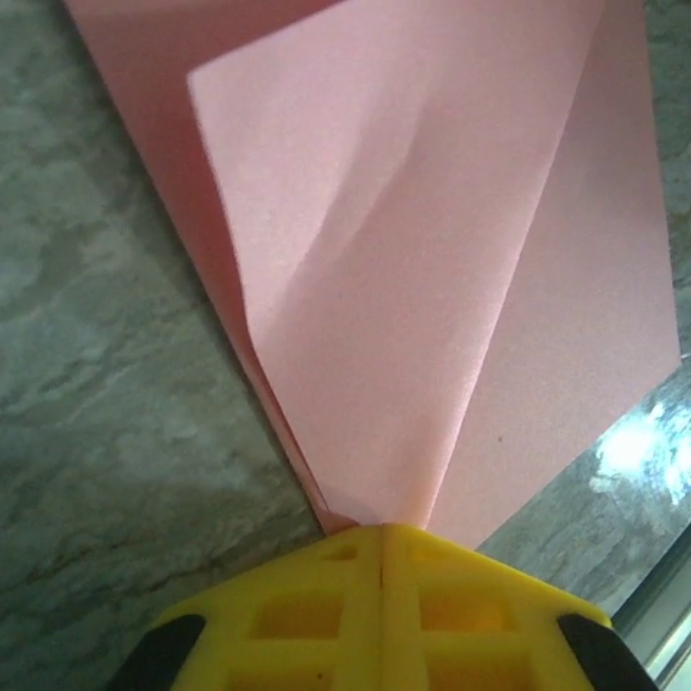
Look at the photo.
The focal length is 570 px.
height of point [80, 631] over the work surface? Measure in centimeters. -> 0.0
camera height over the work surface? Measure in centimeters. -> 6.9
